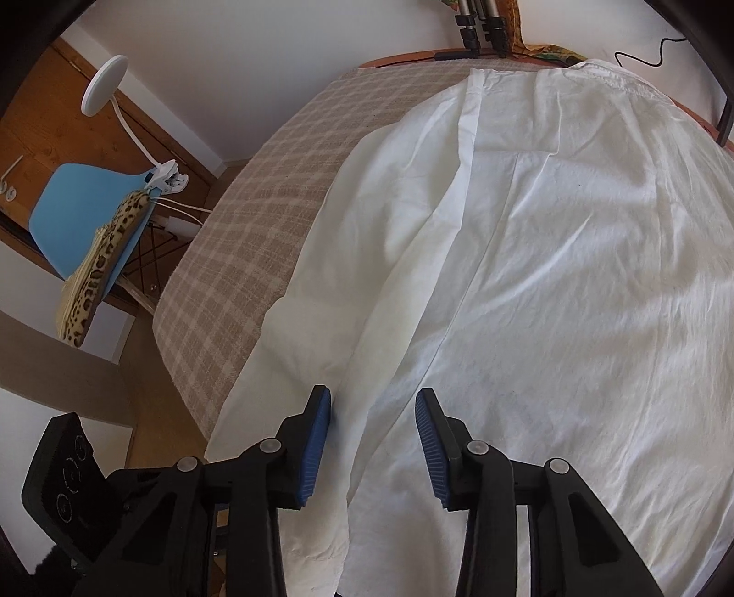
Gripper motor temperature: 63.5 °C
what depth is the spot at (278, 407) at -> 16.8 cm.
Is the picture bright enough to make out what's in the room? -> Yes, soft light makes the room clear, though the corners are dark.
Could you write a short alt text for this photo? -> A black two-fingered gripper reaches over white fabric spread on a checked surface, with a chair off to the left.
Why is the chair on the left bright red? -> The chair on the left is actually light blue, not red.
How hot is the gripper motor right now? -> 63.5 °C
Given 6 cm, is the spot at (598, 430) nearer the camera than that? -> No.
